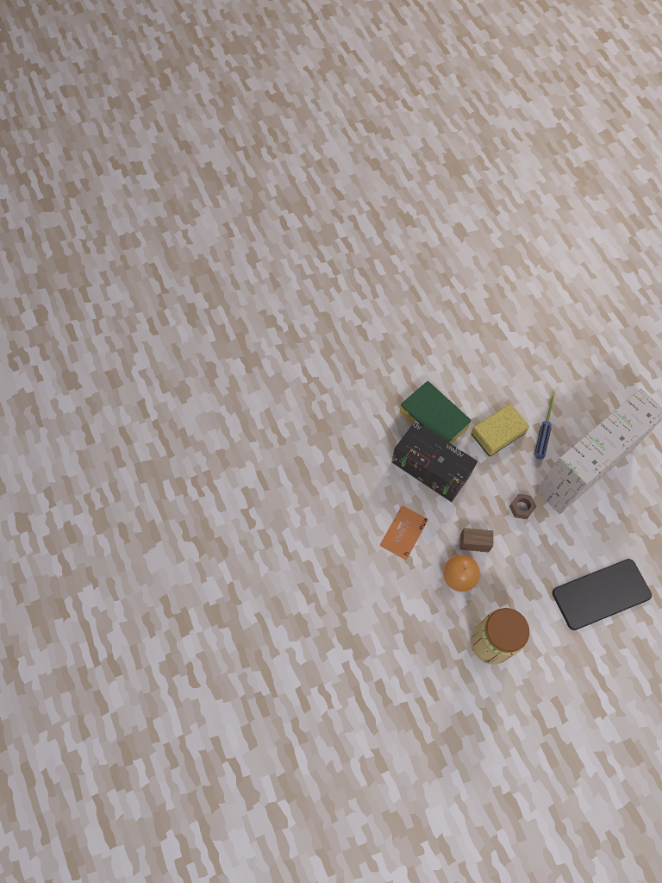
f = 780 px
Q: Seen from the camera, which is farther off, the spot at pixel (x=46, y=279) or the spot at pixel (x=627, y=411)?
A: spot at pixel (x=46, y=279)
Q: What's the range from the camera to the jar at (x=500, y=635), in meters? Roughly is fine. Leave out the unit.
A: 1.2
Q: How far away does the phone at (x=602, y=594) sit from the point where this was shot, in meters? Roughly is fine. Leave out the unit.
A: 1.3
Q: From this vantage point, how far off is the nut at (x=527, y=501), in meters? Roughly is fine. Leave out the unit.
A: 1.4
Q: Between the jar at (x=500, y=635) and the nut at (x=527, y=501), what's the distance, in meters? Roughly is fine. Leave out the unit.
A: 0.3
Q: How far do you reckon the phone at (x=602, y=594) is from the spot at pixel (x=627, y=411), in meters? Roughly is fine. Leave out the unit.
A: 0.3
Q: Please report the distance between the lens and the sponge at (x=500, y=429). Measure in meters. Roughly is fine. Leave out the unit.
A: 1.4
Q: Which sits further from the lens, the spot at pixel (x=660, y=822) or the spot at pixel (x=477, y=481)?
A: spot at pixel (x=477, y=481)
